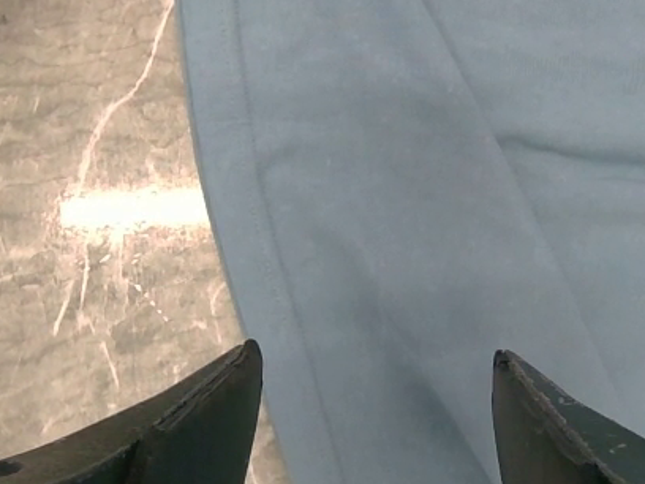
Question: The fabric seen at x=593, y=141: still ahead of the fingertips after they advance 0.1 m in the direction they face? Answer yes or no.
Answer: Yes

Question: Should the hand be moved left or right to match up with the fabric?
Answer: Right

